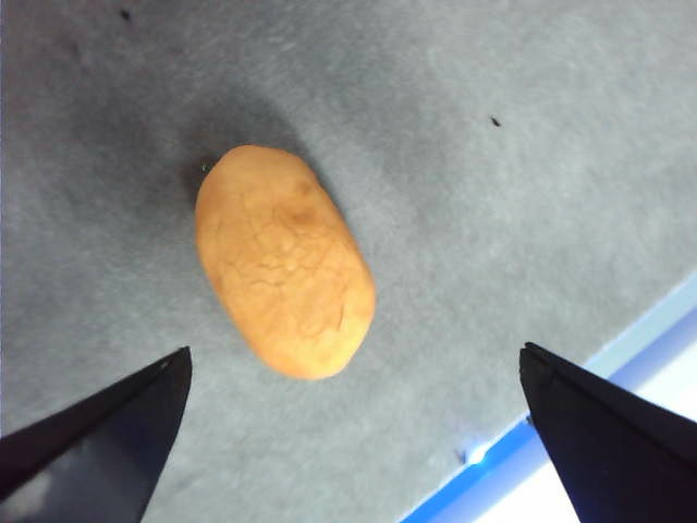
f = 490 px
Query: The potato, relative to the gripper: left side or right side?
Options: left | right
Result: left
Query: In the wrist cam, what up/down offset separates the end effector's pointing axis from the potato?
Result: Up 0.4 in
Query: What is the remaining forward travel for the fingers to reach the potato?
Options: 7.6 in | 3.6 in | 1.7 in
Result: 1.7 in
